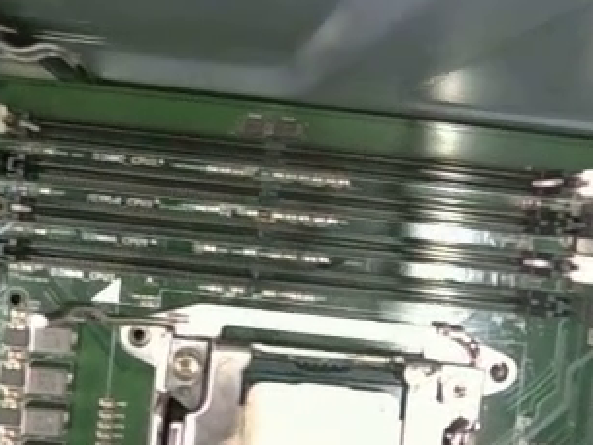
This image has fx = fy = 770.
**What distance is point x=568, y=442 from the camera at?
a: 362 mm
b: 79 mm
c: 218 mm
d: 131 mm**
c

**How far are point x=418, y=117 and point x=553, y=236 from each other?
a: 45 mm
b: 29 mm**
a

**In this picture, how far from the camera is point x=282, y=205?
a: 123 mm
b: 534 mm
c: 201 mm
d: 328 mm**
c

